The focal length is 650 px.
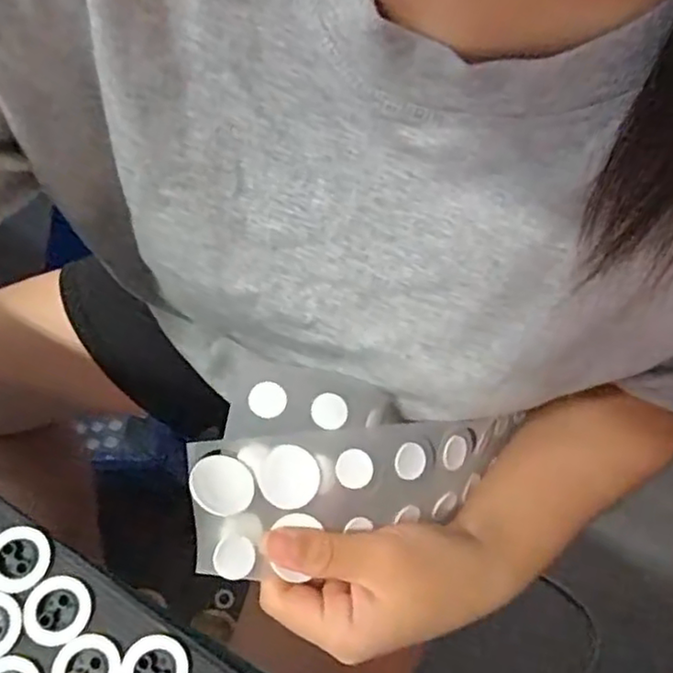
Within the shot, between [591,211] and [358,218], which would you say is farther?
[358,218]

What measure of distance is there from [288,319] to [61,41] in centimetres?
14.8

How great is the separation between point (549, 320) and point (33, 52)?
0.738ft

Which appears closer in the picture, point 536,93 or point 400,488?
point 536,93

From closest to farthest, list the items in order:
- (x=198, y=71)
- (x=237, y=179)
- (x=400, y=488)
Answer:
(x=198, y=71) → (x=237, y=179) → (x=400, y=488)

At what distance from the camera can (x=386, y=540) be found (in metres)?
0.285

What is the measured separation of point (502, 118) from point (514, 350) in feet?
0.320

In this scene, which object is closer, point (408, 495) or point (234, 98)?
point (234, 98)

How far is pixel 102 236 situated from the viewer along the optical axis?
0.363 metres

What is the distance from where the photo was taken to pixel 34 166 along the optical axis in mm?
285

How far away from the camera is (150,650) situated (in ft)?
0.934

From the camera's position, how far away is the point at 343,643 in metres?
0.272

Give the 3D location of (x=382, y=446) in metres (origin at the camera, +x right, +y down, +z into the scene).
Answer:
(0.023, 0.053, 0.319)

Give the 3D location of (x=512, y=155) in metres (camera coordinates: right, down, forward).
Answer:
(0.067, -0.069, 0.250)

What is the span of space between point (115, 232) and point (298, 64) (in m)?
0.166

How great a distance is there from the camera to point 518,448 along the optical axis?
14.36 inches

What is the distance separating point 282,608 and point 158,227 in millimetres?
175

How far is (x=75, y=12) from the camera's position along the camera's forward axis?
243mm

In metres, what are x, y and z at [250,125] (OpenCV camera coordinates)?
(-0.035, -0.086, 0.267)

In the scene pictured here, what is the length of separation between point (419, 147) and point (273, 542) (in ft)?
0.570

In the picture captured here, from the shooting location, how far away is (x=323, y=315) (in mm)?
310

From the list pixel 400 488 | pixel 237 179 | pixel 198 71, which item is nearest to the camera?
pixel 198 71

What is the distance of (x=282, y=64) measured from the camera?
252 millimetres
